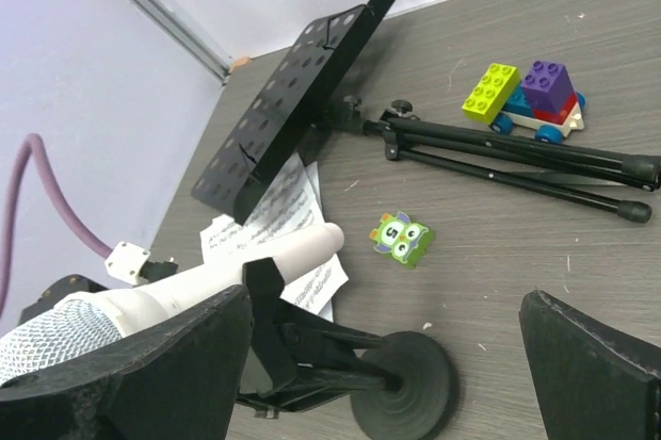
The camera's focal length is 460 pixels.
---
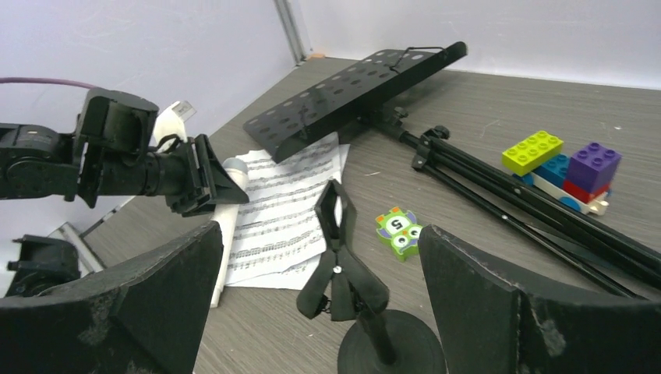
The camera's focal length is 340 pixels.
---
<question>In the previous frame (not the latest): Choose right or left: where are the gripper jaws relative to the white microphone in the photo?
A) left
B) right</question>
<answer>B) right</answer>
